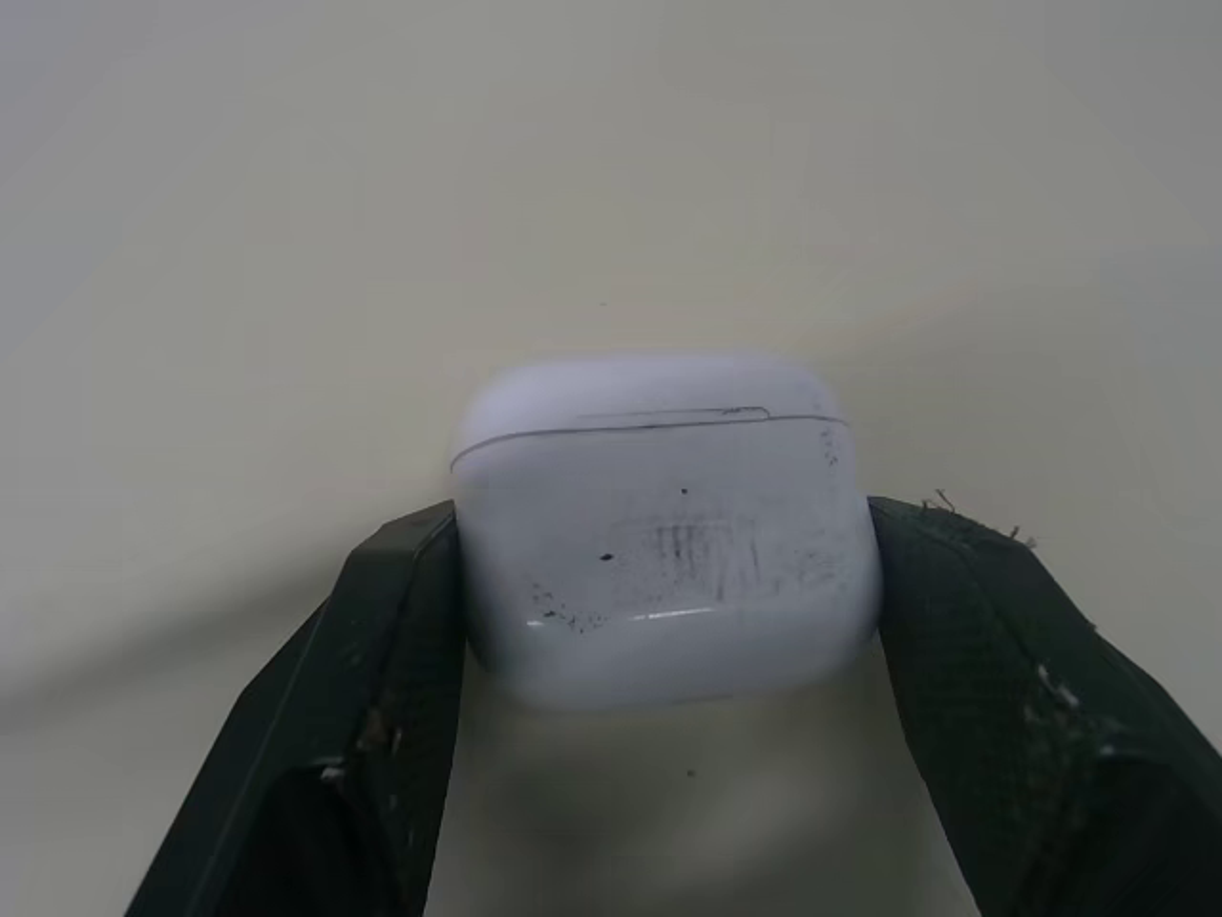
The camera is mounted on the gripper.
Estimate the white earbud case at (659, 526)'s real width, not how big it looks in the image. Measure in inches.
Around 1.9 in.
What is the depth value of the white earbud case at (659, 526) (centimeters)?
Around 8.5 cm.
